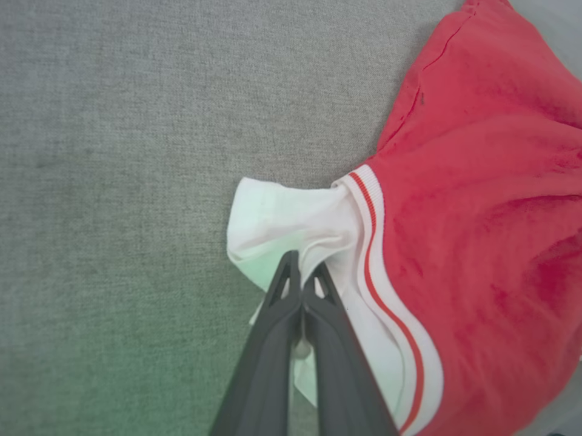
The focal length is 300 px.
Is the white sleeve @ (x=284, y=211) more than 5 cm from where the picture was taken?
Yes
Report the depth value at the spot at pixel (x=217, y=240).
About 12.5 cm.
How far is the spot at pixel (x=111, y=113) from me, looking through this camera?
Maybe 12.4 cm.
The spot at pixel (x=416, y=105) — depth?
Approximately 16.3 cm.
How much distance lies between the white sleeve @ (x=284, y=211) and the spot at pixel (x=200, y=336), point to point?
Best guess: 5.8 cm.
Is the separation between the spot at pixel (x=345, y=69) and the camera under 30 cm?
Yes
